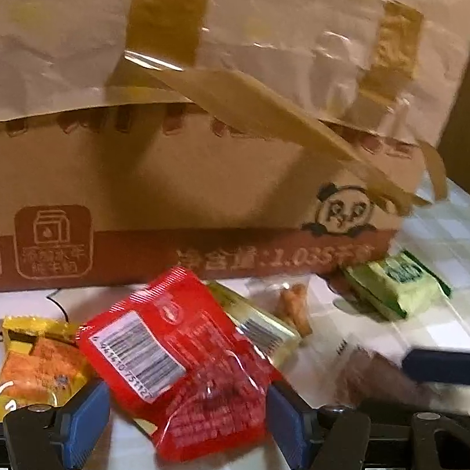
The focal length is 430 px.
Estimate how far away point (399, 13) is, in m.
0.153
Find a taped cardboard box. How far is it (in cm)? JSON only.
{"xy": [37, 9], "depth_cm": 12.3}
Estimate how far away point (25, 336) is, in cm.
17.7
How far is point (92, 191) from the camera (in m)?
0.183
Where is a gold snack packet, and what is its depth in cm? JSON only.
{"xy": [273, 337], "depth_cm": 20.2}
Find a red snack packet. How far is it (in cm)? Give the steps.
Pixel: (172, 358)
Edge pixels: (127, 298), (242, 444)
Size in the image = sqrt((242 - 127)^2 + (444 - 298)^2) = 186 px
Actual size ≈ 7.7 cm
Distance = focal length * actual size / size in the image = 430 * 7.7 / 186 = 17.8 cm
